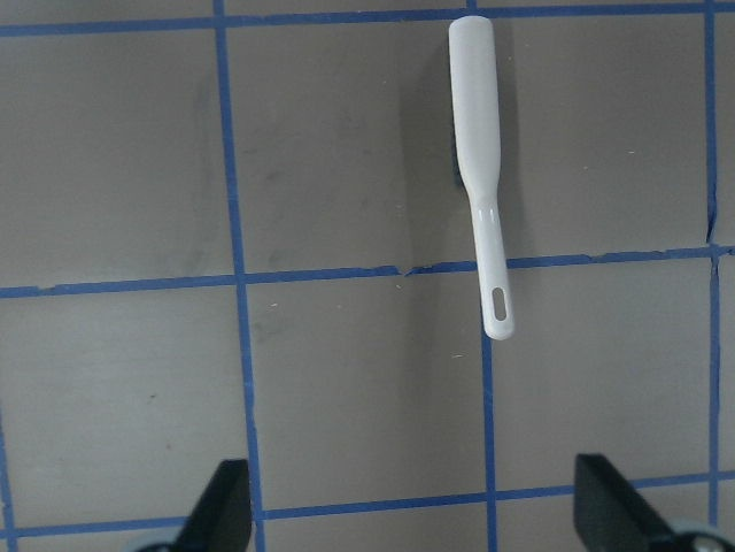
**Question:** Which horizontal and vertical shift centers the end effector on the white brush handle at <471, 33> in centimeters? Reply in plain English.
**Answer:** Aiming the tool tip at the white brush handle at <471, 33> without moving forward requires 7.1 cm right and 23.2 cm up.

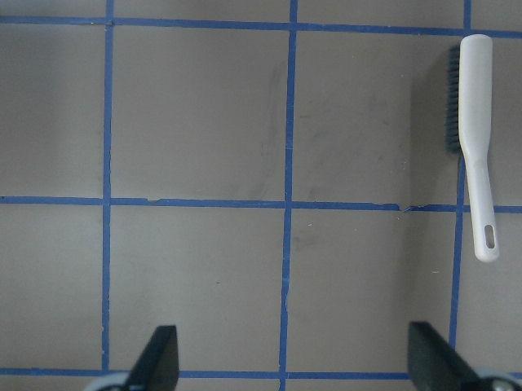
**Question:** Which horizontal and vertical shift centers the end effector on the white brush handle at <475, 64> in centimeters? Reply in plain English.
**Answer:** Aiming the tool tip at the white brush handle at <475, 64> without moving forward requires 24.2 cm right and 18.5 cm up.

